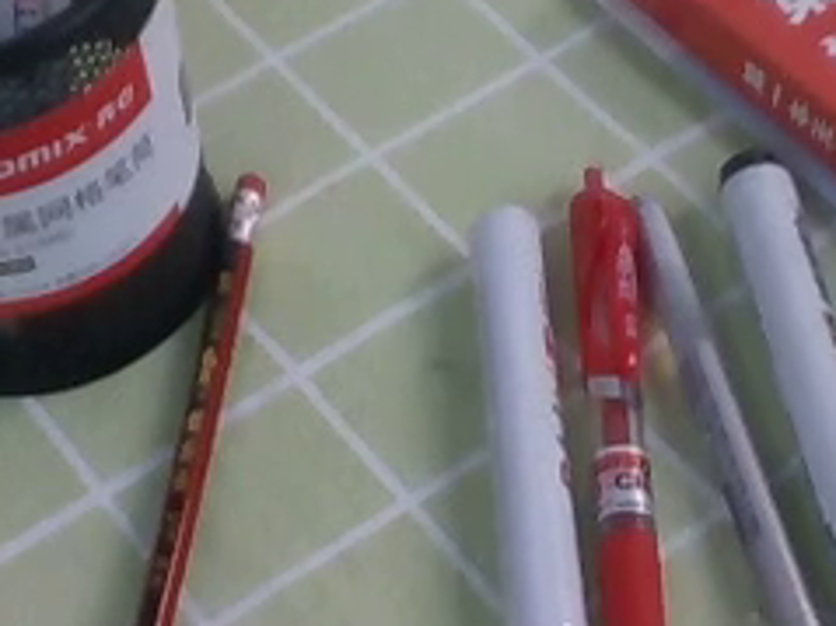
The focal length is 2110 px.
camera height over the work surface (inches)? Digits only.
13.9
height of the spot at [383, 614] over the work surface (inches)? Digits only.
0.0
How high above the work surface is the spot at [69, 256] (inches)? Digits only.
1.5
